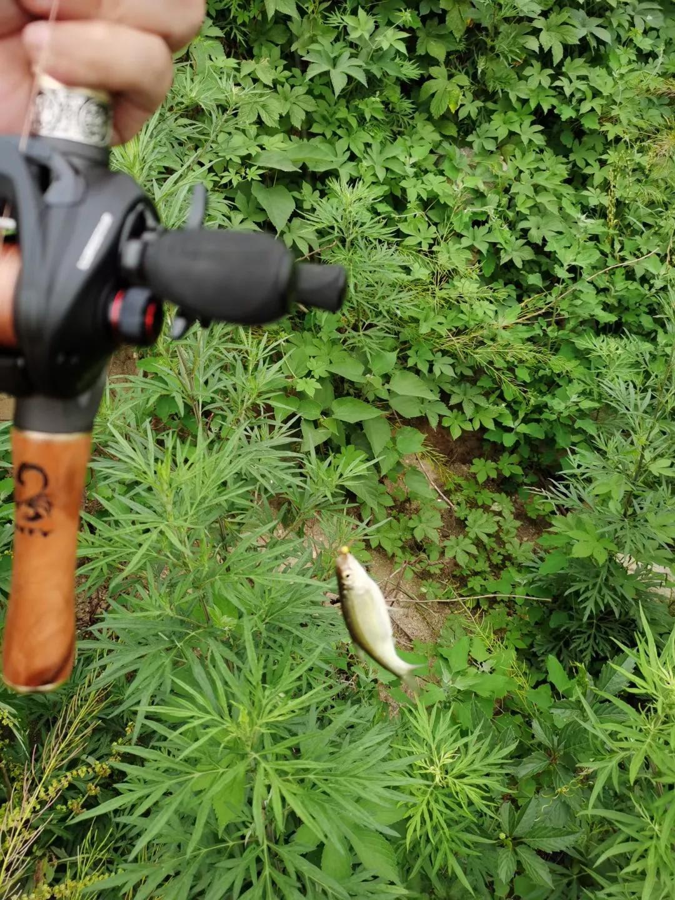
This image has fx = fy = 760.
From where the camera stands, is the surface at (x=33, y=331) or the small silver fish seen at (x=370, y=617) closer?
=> The surface at (x=33, y=331)
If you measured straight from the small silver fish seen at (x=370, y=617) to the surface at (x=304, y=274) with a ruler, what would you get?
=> 189 millimeters
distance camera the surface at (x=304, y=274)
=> 237 millimeters
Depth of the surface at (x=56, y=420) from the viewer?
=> 249 millimeters
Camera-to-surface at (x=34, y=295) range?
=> 232 millimeters
